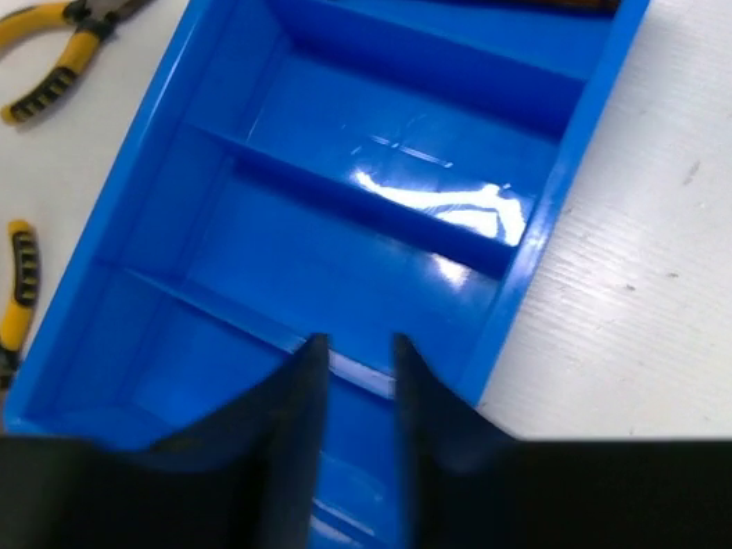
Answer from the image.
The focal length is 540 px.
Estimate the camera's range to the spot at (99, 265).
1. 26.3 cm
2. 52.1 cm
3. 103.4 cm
1

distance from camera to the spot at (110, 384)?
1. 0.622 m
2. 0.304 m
2

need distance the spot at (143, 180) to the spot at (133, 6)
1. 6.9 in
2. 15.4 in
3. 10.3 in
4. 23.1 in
1

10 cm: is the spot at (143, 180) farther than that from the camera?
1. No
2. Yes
2

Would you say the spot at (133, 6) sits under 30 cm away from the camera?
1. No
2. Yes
1

